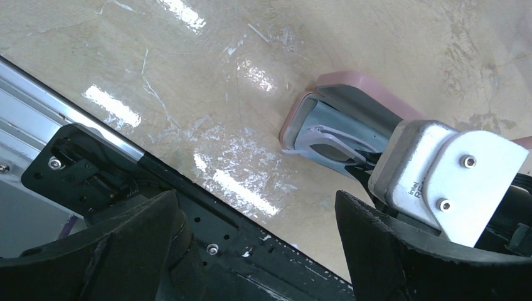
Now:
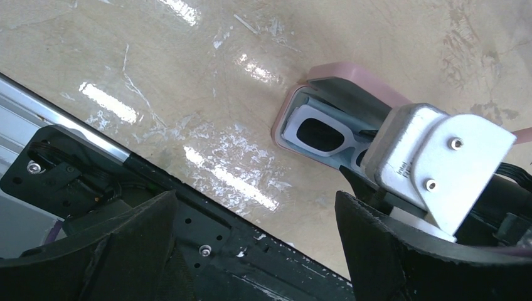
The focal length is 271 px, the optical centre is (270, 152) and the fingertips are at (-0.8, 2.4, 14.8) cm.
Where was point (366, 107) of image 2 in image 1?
[372, 114]
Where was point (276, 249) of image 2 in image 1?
[281, 250]
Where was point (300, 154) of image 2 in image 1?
[306, 158]
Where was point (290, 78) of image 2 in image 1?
[299, 85]
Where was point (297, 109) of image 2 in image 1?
[305, 114]
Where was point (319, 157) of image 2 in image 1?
[324, 161]
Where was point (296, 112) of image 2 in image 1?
[304, 117]
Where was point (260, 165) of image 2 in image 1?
[268, 167]
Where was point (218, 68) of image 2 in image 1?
[231, 73]
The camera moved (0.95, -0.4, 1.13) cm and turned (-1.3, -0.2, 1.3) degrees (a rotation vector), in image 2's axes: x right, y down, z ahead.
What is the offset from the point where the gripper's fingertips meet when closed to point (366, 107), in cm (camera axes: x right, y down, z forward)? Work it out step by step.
In image 1: (372, 114)
Lens distortion: small
Corrected for the turn = (372, 114) rotated by (1.3, 0.2, -1.3) degrees = (372, 105)
Disparity in x = 372 - 366 = 6 px, too small to triangulate
Estimated depth ≈ 25.5 cm
Right of the camera = (x - centre x) × depth / focal length = (366 - 270) × 25.5 / 271 = 9.0 cm
Down from the camera = (y - centre y) × depth / focal length = (107 - 152) × 25.5 / 271 = -4.2 cm
Offset = (right, down, depth) - fingertips = (9.0, -4.2, 25.5) - (-0.8, 2.4, 14.8) = (9.8, -6.6, 10.7) cm
Would the fingertips close on that exact spot? no
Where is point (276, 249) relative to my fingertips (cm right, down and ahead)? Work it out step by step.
In image 1: (281, 250)
Lens distortion: small
Corrected for the turn = (281, 250) rotated by (1.3, 0.2, -1.3) degrees = (284, 243)
Disparity in x = 284 - 276 = 8 px, too small to triangulate
Estimated depth ≈ 33.0 cm
Right of the camera = (x - centre x) × depth / focal length = (276 - 270) × 33.0 / 271 = 0.7 cm
Down from the camera = (y - centre y) × depth / focal length = (249 - 152) × 33.0 / 271 = 11.8 cm
Offset = (right, down, depth) - fingertips = (0.7, 11.8, 33.0) - (-0.8, 2.4, 14.8) = (1.5, 9.4, 18.2) cm
Would the fingertips close on that exact spot? no
